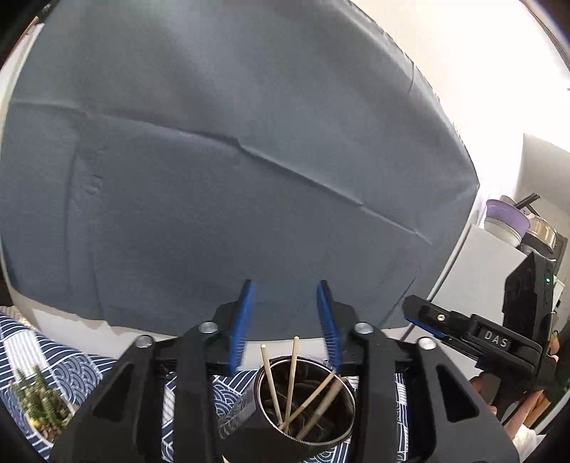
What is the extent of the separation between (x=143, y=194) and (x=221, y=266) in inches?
5.38

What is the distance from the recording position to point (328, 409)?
0.170 metres

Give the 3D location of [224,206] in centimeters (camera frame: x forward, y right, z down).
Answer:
(24.9, -6.9, -3.0)

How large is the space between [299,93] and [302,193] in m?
0.130

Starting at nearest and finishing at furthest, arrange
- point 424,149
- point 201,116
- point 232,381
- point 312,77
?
point 201,116 → point 312,77 → point 232,381 → point 424,149

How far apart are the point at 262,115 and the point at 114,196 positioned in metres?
0.192

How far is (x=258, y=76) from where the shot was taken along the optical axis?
0.653ft

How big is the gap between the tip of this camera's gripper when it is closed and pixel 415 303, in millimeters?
119

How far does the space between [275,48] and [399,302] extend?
66.9cm

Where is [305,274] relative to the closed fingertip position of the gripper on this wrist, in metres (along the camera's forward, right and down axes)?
(0.215, 0.034, 0.033)

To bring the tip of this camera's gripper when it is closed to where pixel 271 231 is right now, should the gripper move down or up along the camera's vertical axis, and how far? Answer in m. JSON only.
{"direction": "up", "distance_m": 0.035}

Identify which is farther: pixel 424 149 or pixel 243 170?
pixel 424 149

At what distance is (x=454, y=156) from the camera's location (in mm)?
405

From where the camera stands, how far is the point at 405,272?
1.629 ft

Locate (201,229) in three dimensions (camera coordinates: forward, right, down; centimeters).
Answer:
(24.9, -9.9, -0.3)

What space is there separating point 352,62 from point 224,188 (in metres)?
0.248

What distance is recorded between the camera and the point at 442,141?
363 millimetres

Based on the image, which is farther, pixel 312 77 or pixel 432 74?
pixel 432 74

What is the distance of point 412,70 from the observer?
0.855 feet

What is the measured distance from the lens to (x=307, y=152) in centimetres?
26.2

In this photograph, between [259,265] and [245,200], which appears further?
[259,265]

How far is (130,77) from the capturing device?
0.144 metres

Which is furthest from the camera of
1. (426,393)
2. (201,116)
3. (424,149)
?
(424,149)

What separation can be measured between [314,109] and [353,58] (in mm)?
109

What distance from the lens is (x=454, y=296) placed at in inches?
24.85

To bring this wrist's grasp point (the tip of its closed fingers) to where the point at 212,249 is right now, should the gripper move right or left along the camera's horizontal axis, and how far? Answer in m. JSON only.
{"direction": "left", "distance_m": 0.090}

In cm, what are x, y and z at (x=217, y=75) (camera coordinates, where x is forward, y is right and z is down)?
(18.3, -7.1, -16.7)
